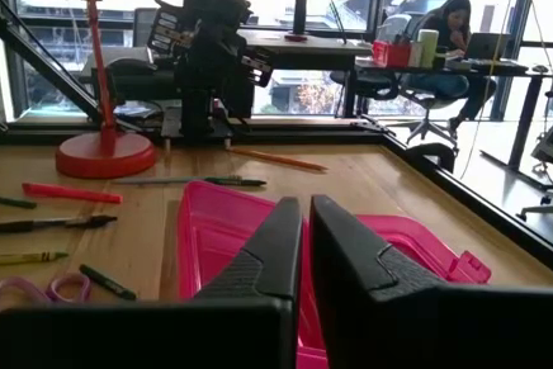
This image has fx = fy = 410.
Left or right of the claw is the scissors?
Left.

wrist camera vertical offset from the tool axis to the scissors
Down by 188 millimetres.

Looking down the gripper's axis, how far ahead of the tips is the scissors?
Approx. 198 millimetres.

